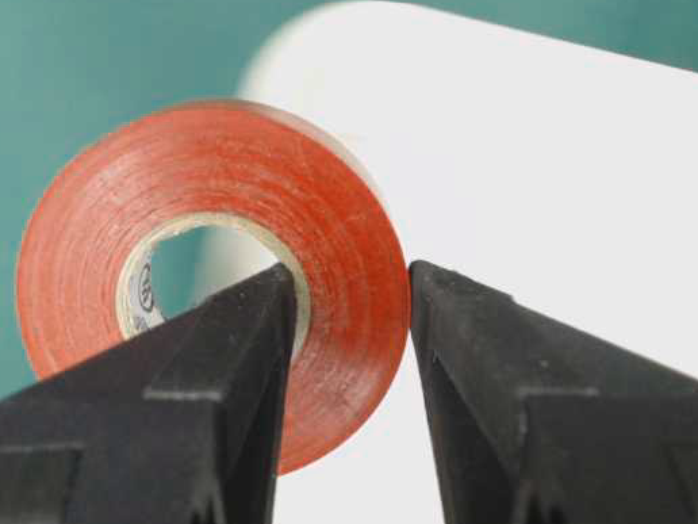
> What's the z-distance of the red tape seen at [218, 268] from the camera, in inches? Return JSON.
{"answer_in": 9.6}
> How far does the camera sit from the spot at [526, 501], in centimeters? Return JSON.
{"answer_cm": 8.1}
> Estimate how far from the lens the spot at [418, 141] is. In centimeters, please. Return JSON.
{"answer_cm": 26.6}
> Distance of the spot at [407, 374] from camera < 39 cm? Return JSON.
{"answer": true}
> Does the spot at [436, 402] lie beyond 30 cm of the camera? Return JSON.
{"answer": false}
